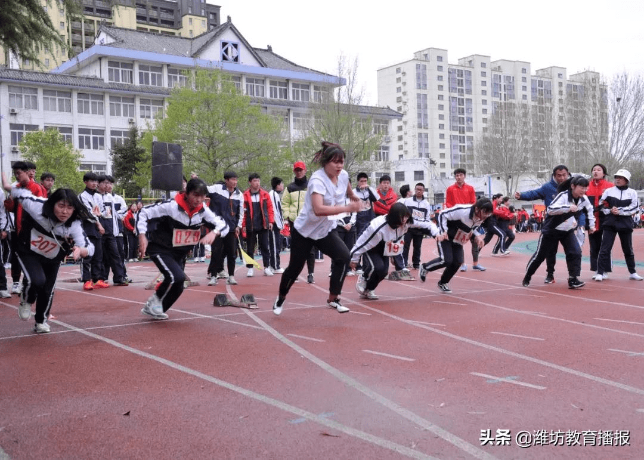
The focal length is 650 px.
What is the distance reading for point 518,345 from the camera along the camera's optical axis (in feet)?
19.7

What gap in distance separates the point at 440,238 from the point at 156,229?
4178 millimetres

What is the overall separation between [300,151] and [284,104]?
2542 centimetres

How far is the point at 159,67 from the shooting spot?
56500mm

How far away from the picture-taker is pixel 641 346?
590 cm

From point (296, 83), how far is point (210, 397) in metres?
61.0

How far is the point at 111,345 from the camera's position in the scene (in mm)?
6250

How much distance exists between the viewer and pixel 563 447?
3.52 meters

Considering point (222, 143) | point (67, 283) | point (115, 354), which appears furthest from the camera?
point (222, 143)

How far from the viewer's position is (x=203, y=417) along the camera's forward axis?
405 centimetres

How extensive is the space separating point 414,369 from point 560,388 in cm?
112

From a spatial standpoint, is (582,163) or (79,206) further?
(582,163)

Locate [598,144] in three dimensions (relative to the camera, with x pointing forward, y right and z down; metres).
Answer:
(51.31, 21.94, -6.82)

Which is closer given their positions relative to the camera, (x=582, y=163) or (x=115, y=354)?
(x=115, y=354)

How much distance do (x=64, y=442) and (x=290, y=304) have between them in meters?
5.34

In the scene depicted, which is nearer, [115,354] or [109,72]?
[115,354]

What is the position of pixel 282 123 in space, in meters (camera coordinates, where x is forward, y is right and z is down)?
(39.97, -2.42, -6.60)

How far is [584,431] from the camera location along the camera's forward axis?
3.73m

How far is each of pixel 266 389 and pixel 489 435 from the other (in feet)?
5.49

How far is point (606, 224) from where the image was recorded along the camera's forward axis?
11.3 m

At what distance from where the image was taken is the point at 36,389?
4.73m

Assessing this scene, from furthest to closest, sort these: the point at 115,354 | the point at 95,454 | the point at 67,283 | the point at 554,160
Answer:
1. the point at 554,160
2. the point at 67,283
3. the point at 115,354
4. the point at 95,454

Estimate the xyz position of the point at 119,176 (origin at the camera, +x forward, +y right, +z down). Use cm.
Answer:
(4844, -1517, -398)
